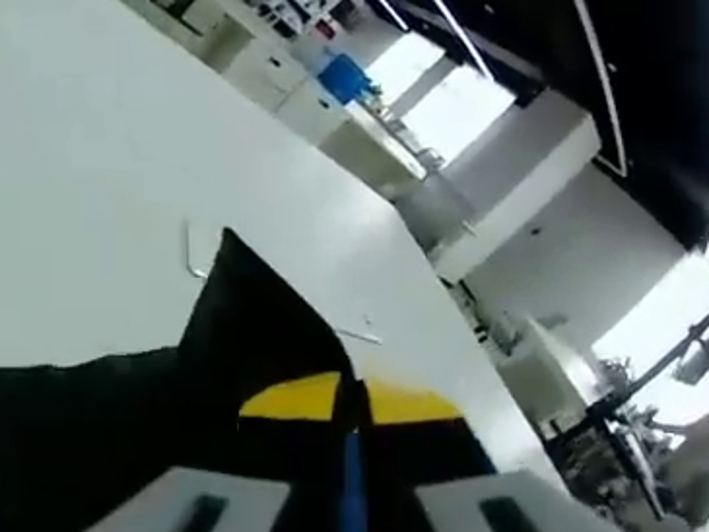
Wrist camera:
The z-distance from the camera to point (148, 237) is 0.3 meters.
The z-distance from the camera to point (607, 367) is 3.2 meters.
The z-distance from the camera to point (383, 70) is 5.8 meters.
